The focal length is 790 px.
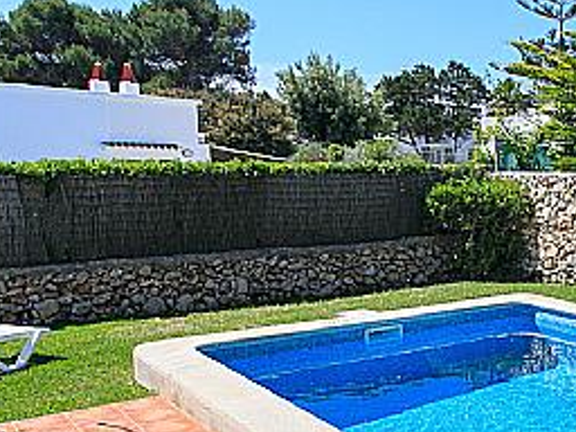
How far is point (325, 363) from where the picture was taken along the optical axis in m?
9.17

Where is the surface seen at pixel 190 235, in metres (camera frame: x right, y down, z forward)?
(-1.45, 0.35, 13.16)

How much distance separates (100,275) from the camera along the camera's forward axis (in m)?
12.2

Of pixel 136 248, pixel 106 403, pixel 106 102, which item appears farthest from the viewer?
pixel 106 102

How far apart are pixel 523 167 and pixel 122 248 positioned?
12.8 m

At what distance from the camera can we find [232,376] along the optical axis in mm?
6878

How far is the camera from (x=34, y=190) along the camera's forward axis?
12240 millimetres

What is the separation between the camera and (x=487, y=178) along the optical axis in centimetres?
1446

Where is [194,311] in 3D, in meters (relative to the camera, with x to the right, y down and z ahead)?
(-1.38, 1.51, 12.71)

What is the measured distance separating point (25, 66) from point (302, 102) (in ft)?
61.1

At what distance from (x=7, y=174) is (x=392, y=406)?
6921mm

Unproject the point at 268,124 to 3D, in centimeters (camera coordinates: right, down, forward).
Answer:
(-52, -337, 3185)

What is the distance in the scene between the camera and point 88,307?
12.2 m

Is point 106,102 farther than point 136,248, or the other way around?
point 106,102

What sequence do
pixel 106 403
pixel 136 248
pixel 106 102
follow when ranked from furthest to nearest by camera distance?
pixel 106 102 > pixel 136 248 > pixel 106 403

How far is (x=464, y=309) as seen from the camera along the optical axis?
10407 mm

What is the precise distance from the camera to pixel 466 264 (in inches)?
567

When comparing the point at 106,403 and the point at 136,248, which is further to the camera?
the point at 136,248

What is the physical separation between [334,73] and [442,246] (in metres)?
18.3

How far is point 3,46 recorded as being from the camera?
45.8 metres

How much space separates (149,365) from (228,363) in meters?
1.31

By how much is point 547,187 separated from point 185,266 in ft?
21.1
